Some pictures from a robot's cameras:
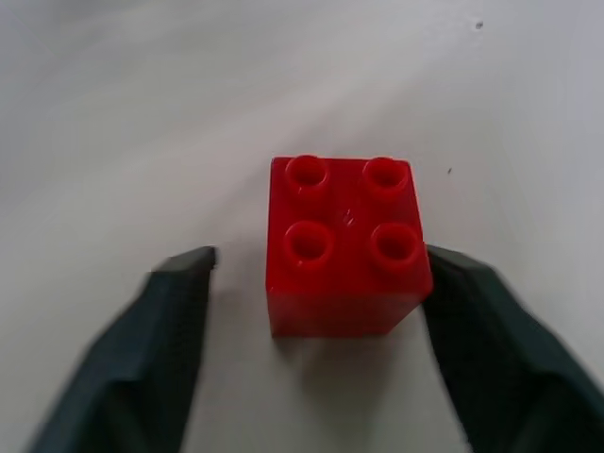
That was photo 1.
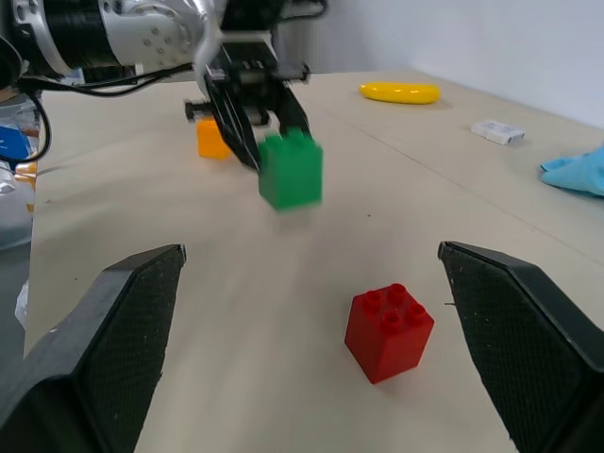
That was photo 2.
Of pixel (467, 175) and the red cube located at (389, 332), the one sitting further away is pixel (467, 175).
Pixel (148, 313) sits 7.8 centimetres from the camera.
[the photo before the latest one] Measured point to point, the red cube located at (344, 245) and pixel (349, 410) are 4.6 centimetres apart.
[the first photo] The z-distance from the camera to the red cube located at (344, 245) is 7.7 centimetres.
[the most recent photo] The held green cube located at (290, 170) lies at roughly 23.8 centimetres from the camera.
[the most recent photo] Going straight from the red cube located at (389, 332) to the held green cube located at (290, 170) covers 11.5 centimetres.
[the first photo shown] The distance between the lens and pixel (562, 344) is 6.3 centimetres.
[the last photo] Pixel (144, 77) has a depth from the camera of 33.3 centimetres.
